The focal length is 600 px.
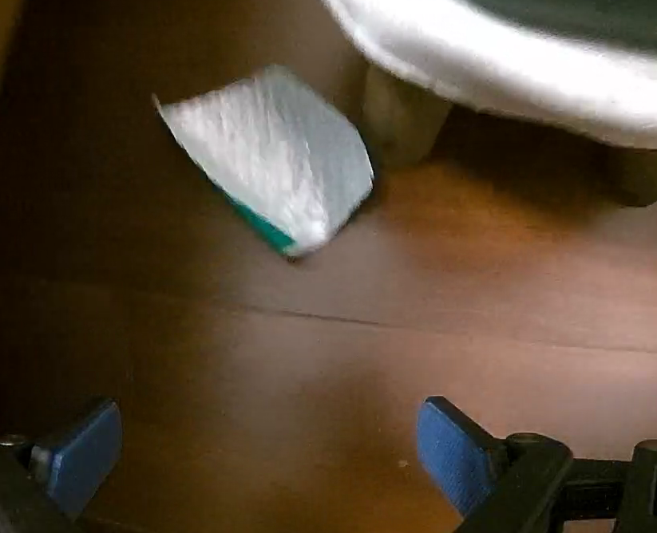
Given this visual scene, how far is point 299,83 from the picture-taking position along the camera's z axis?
33.6 cm

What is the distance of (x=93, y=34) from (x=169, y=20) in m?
0.053

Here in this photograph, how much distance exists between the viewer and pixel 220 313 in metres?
0.333

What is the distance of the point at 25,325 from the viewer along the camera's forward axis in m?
0.332

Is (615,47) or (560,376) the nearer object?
(615,47)

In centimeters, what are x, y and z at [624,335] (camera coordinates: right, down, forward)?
(17.8, 4.0, 32.9)

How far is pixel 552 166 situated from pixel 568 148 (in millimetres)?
17

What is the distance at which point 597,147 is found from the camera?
1.123 ft

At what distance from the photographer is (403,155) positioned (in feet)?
1.089

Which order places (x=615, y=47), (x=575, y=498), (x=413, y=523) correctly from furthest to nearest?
(x=413, y=523)
(x=615, y=47)
(x=575, y=498)

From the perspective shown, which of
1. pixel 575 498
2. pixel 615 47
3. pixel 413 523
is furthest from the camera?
pixel 413 523

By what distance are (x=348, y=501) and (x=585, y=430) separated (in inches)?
5.68

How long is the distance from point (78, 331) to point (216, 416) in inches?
3.80

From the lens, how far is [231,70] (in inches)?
13.82

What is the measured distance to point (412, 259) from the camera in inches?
13.22

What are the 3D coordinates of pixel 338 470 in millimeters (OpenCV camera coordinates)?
(7, 113, 322)

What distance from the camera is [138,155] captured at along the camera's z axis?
1.134 ft

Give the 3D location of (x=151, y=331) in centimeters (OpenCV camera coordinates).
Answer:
(-10.1, 3.7, 33.3)

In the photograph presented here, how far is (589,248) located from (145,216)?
10.35 inches

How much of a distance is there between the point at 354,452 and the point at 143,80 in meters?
0.256

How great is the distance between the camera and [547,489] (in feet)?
0.272

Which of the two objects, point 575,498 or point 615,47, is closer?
point 575,498

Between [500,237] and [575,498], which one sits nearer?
[575,498]
